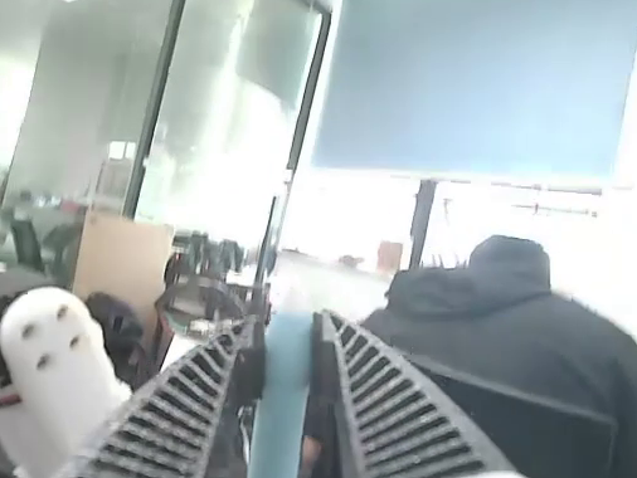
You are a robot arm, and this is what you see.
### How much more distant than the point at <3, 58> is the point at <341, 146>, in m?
Around 0.53 metres

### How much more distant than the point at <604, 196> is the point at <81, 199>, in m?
Around 0.63 metres

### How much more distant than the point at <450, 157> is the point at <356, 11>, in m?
Around 0.49 metres

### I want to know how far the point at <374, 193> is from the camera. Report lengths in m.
Around 2.80 metres

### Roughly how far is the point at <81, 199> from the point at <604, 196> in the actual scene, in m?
Around 2.21 metres

